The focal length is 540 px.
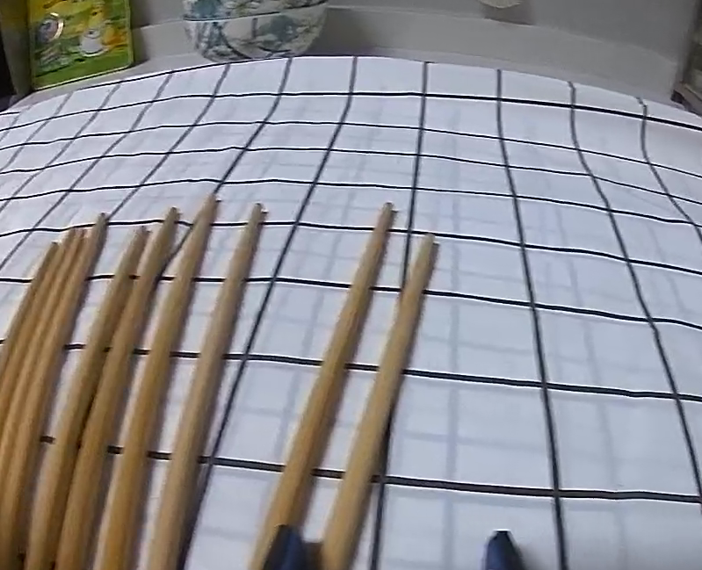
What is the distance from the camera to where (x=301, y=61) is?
35.6 cm

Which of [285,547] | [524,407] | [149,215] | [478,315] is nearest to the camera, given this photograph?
[285,547]

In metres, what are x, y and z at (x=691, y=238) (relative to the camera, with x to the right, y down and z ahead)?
(0.162, -0.032, 0.226)

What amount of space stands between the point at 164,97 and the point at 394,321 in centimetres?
27.9

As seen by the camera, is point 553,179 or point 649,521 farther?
point 553,179

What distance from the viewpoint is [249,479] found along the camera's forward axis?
0.132 meters

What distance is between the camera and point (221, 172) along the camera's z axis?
0.270m

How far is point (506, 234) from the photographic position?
0.221 meters

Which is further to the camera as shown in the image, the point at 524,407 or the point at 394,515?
the point at 524,407

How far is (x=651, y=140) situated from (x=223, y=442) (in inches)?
12.15

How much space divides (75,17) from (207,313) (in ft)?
1.581

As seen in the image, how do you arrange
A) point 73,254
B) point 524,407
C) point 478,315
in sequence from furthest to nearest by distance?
point 73,254, point 478,315, point 524,407

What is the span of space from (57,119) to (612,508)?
1.409 feet

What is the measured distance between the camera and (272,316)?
18.1cm

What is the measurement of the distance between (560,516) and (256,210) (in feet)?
0.562

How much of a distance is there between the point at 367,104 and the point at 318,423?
0.803ft

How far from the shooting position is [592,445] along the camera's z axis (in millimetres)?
138

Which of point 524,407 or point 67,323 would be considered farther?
point 67,323

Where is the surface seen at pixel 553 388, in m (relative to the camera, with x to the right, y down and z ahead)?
(0.062, 0.030, 0.155)

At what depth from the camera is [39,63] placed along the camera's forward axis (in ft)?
1.603

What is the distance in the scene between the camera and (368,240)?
0.217m

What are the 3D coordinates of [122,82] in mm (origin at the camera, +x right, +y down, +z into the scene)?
(-180, -171, 385)

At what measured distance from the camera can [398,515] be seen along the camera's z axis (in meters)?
0.123
